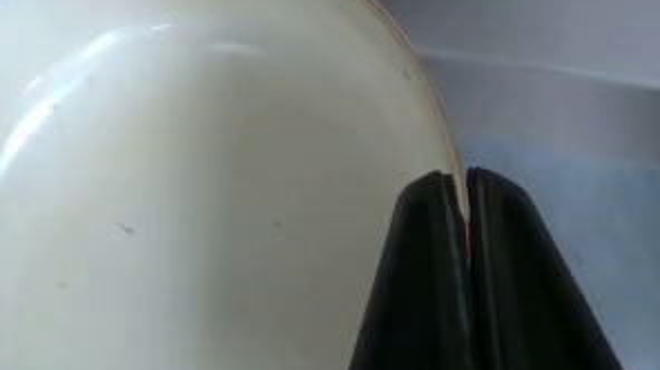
- Calculate the distance from the surface at (348, 132) to the surface at (612, 197). Use inches.
- Approximately 31.1 inches
- Depth reading at the plate at pixel (121, 259)? Use inches.
- Approximately 7.2 inches
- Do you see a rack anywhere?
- No
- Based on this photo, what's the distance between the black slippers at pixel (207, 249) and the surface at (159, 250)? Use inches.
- The camera can't see the black slippers from here.
